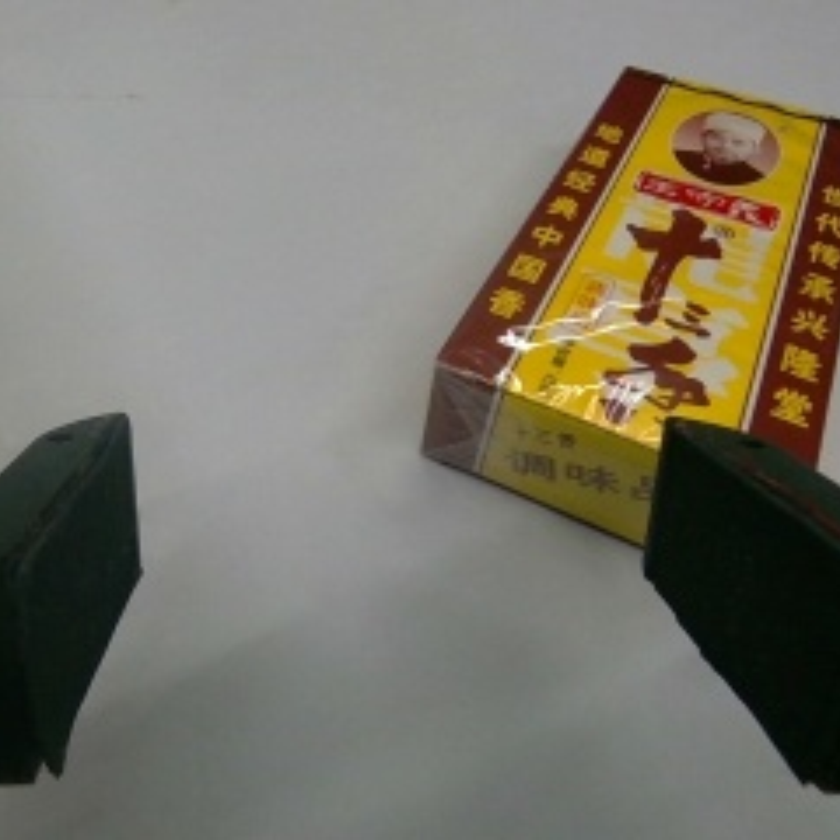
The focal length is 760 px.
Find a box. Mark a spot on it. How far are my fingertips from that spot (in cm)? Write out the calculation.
Where the fingertips would meet: pixel (383, 471), depth ≈ 11.4 cm
Box: pixel (656, 309), depth ≈ 13.3 cm
Forward = object depth - fingertip depth = 13.3 - 11.4 = 1.9 cm
Right of the fingertips ≈ 5.0 cm
Down from the fingertips ≈ -2.7 cm
Straight-line distance = √(forward² + right² + down²) = √(1.9² + 5.0² + (-2.7)²) = 6.0 cm
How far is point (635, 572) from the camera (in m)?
0.13
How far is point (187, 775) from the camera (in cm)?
10.8
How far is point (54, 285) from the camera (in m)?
0.17
